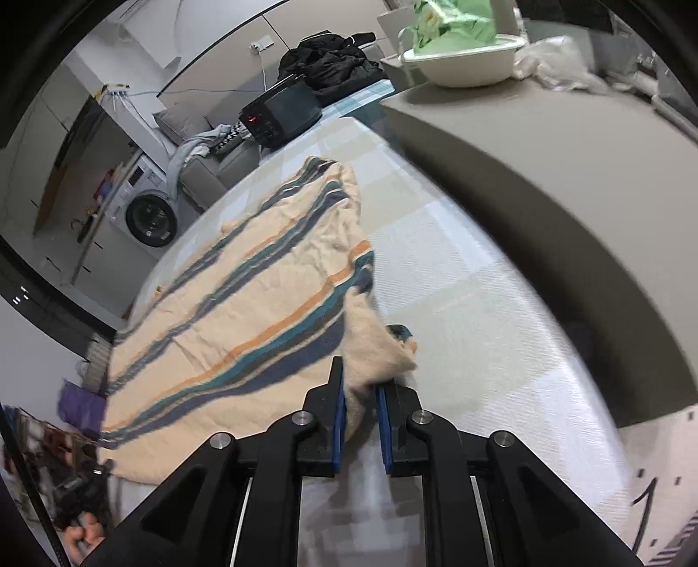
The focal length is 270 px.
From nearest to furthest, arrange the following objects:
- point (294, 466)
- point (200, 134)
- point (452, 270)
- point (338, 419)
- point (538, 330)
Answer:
point (294, 466)
point (338, 419)
point (538, 330)
point (452, 270)
point (200, 134)

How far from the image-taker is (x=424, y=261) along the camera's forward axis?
17.8 cm

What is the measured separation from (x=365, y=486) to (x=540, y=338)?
0.123 metres

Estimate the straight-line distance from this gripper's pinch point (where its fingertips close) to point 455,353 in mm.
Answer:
51

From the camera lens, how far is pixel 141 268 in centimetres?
184.3

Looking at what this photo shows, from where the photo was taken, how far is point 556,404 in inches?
3.84

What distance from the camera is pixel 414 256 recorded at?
18.5 cm

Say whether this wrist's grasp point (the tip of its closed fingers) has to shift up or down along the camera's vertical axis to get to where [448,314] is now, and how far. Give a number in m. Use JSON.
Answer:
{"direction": "up", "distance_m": 0.027}

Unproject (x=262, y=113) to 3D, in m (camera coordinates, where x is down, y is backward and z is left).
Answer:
(-0.623, -0.692, 0.331)

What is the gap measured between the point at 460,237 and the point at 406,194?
0.077 meters

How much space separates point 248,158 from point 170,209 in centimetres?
72.5

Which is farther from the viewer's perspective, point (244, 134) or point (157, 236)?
point (157, 236)

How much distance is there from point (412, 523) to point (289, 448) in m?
0.090

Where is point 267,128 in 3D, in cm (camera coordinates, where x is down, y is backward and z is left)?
(-59.2, -74.8, 32.6)

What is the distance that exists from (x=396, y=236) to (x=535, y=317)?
119mm

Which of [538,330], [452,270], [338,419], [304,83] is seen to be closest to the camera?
[338,419]

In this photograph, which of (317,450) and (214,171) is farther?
(214,171)

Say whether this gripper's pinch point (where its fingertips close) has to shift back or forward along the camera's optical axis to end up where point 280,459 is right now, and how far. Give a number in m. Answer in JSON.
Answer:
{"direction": "back", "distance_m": 0.072}

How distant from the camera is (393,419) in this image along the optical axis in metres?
0.076

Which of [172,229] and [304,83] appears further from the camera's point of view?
[172,229]

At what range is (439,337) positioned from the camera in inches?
5.75

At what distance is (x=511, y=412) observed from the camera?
10.8 cm

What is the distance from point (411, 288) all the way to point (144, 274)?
2.721m

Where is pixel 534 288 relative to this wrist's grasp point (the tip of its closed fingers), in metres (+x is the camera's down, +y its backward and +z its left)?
(-0.043, -0.002, -0.099)

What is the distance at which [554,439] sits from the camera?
0.090m

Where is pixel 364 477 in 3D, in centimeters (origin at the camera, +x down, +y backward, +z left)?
(9.6, -12.0, -0.2)

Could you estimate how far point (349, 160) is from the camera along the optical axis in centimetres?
31.4
